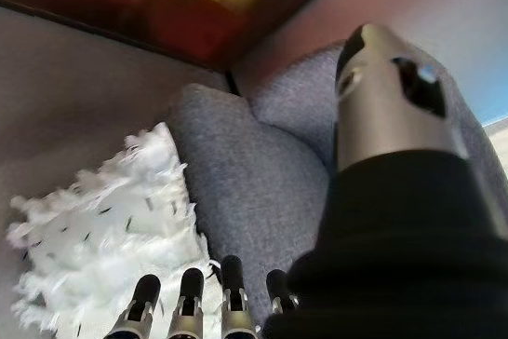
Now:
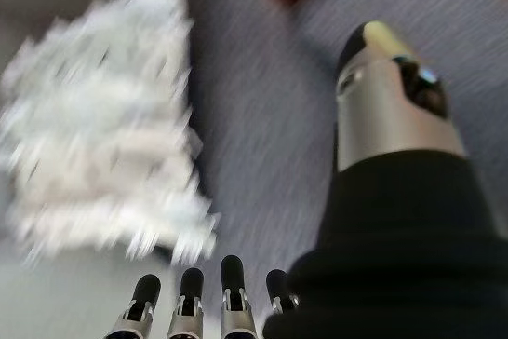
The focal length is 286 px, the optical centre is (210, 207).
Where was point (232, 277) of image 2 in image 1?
on the gripper
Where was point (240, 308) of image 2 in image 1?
on the gripper
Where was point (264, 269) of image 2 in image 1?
out of view
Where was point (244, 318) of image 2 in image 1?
on the gripper
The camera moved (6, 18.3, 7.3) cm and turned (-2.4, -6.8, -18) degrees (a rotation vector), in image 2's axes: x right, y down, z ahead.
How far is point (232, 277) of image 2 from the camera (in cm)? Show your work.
Same point in image 1: it moves with the camera, so can't triangulate
Estimated depth ≈ 12.6 cm
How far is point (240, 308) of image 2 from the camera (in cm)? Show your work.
Same point in image 1: it moves with the camera, so can't triangulate
Estimated depth ≈ 11.0 cm
